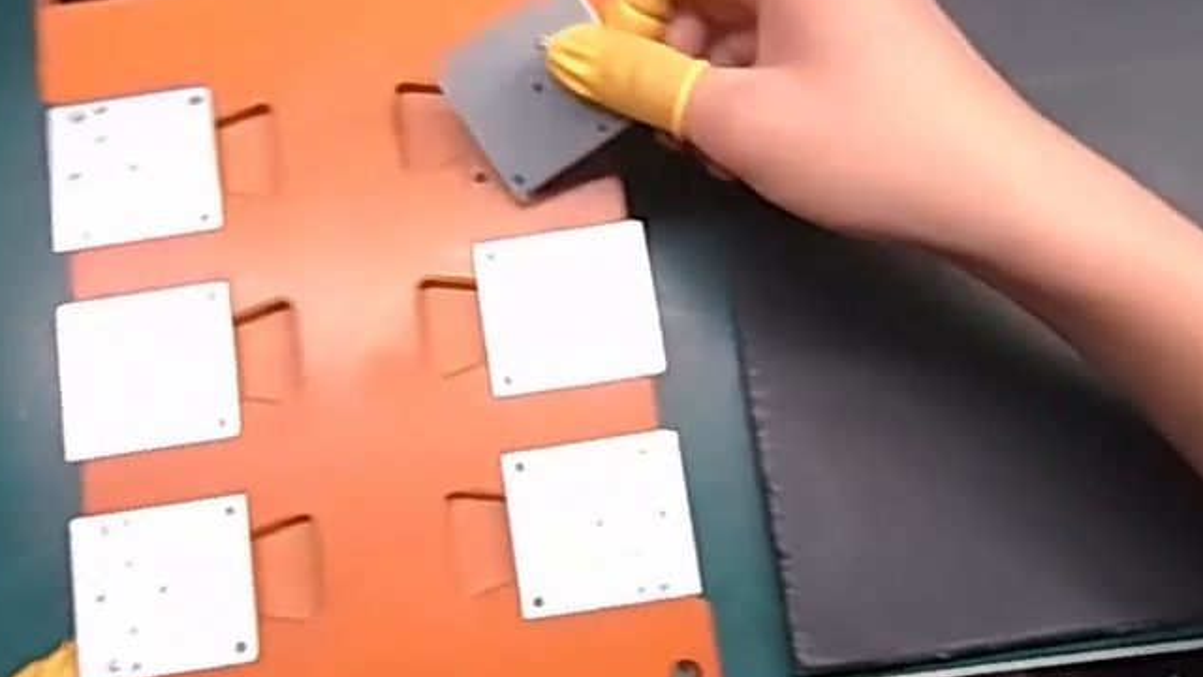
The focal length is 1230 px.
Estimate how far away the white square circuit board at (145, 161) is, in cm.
35.6
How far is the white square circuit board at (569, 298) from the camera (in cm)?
34.7
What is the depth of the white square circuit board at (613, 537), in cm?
33.3
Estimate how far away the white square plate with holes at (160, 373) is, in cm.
34.4
